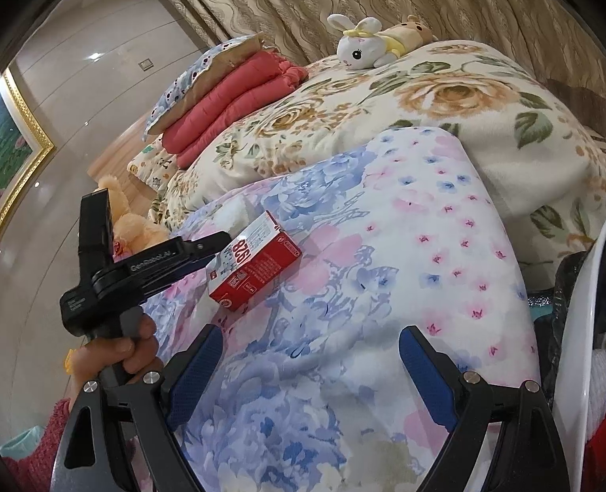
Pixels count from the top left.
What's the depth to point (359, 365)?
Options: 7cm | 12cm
12cm
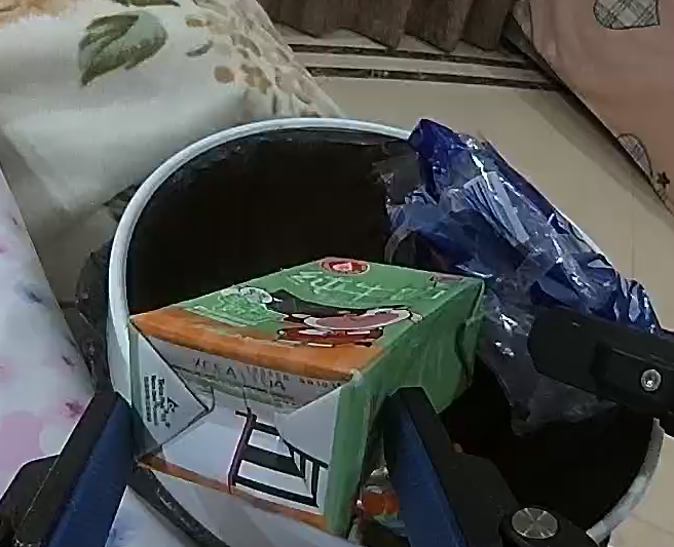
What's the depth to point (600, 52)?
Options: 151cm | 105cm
151cm
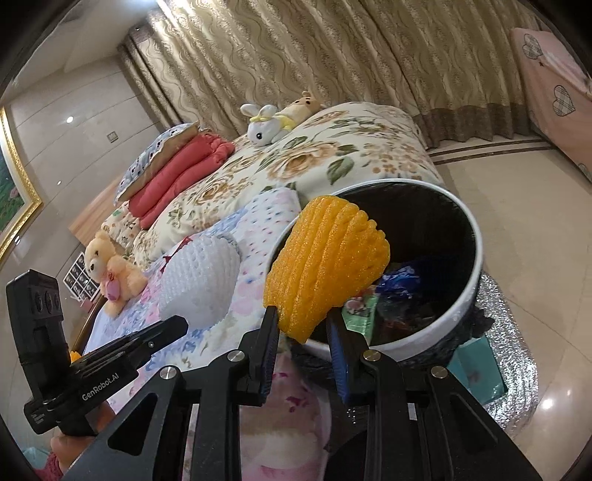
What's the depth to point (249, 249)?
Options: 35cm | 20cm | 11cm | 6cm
35cm
